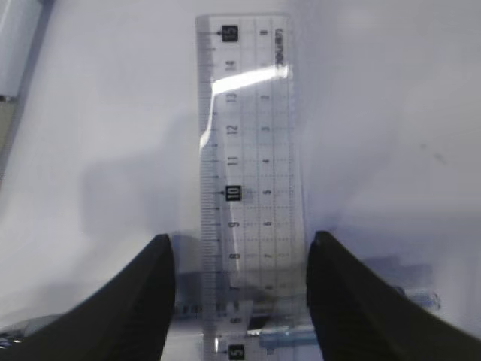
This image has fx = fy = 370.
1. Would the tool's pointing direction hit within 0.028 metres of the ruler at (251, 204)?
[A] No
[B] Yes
B
